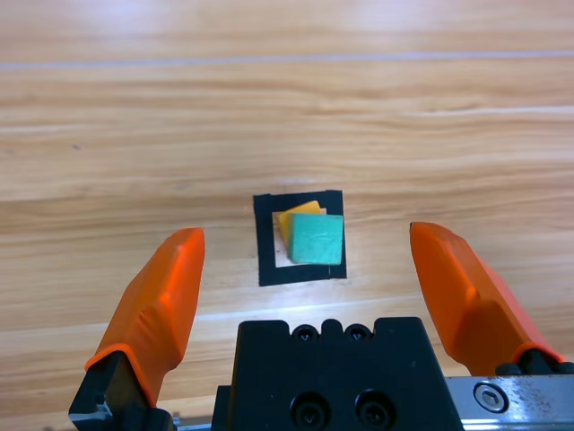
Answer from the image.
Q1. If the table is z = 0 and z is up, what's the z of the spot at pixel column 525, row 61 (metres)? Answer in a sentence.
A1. Relative to the table, the height of the spot at pixel column 525, row 61 is 0.000 metres.

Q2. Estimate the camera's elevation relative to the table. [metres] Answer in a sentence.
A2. The lens's height over the table is 0.400 metres.

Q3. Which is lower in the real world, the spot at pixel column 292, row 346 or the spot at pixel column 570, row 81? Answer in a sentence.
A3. Of the spot at pixel column 292, row 346 and the spot at pixel column 570, row 81, the spot at pixel column 570, row 81 is lower.

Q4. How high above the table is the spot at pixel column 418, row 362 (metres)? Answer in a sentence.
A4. Measured up from the table, the spot at pixel column 418, row 362 is at 0.332 metres.

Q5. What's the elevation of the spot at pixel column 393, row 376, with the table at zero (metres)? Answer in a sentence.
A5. Measured up from the table, the spot at pixel column 393, row 376 is at 0.334 metres.

